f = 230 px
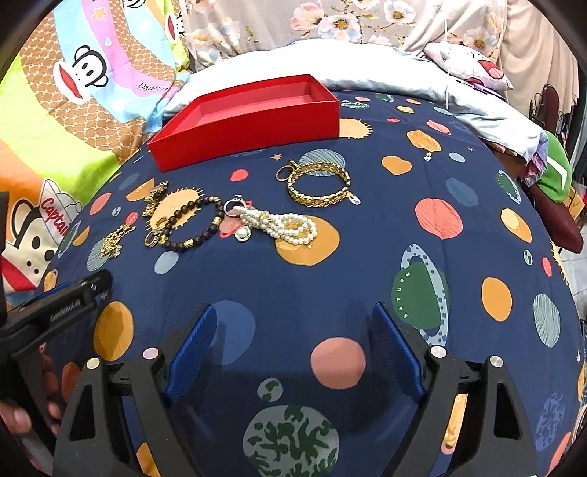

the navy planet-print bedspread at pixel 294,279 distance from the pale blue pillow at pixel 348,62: 0.781 m.
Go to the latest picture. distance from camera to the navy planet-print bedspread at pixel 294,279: 0.147 m.
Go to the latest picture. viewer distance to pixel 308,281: 0.145 m.
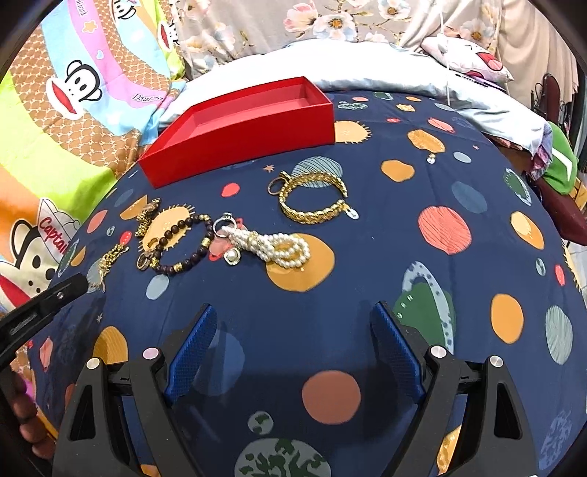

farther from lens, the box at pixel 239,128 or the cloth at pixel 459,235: The box.
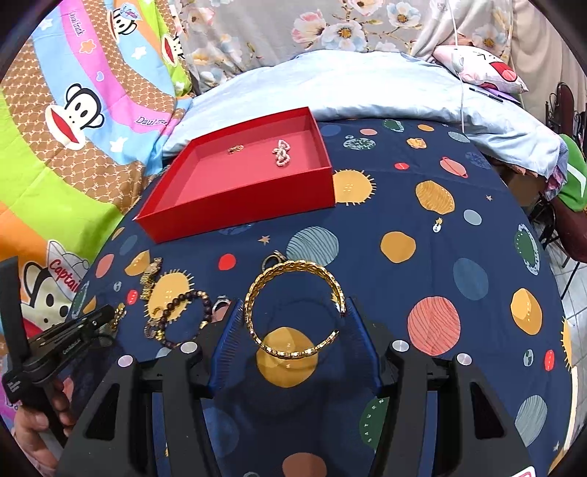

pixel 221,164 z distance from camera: 0.373 m.
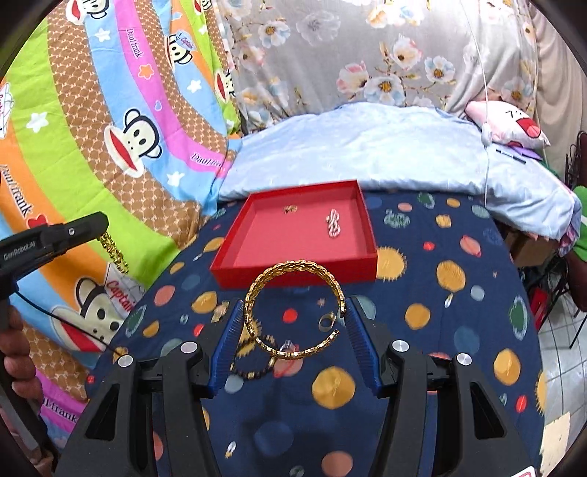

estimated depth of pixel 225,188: 0.595 m.
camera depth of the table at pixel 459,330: 0.212 m.
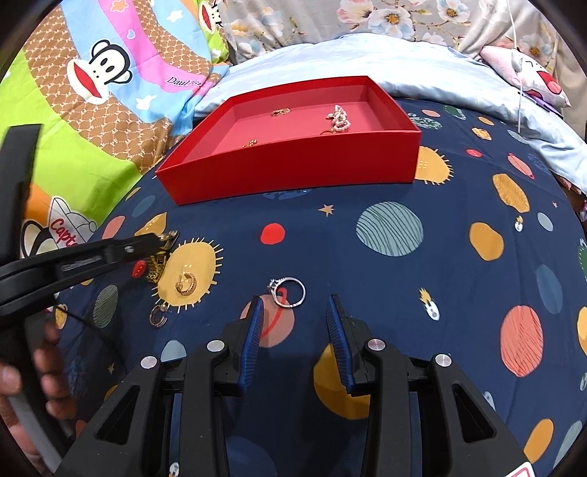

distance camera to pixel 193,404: 0.048 m.
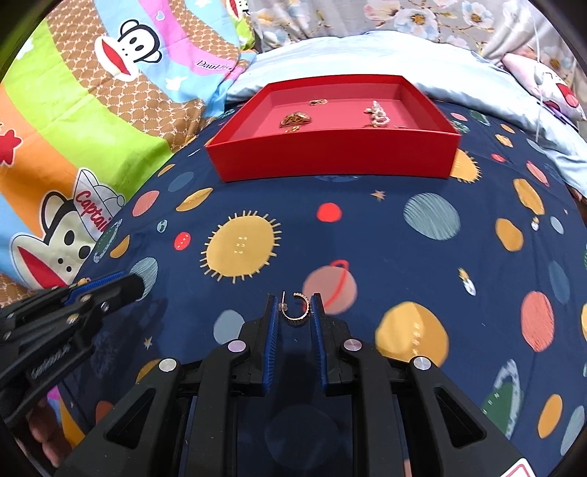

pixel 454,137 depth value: 0.139 m.
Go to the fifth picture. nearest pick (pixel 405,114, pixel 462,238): Pixel 462,238.
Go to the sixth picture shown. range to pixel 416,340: 0.113 m.
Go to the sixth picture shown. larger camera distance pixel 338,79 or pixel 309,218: Pixel 338,79.
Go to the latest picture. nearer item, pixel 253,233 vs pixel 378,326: Pixel 378,326.
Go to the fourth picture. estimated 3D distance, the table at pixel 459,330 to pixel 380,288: 0.125 m.
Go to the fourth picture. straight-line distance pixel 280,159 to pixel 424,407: 0.707 m.
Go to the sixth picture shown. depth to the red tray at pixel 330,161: 0.193 m.
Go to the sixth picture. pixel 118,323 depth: 0.158 m.
